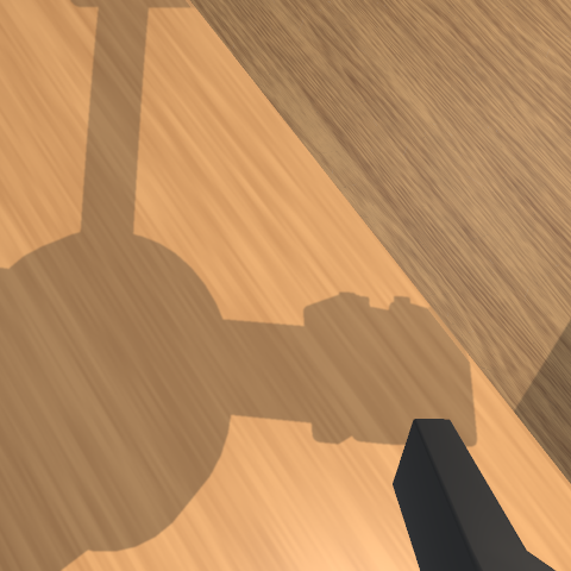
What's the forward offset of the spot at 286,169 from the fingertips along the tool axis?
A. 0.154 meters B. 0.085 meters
B
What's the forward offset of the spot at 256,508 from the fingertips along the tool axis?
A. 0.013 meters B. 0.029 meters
A
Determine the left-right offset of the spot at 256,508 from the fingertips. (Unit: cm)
right 1.9 centimeters
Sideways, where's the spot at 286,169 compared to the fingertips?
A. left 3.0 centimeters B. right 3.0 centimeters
B
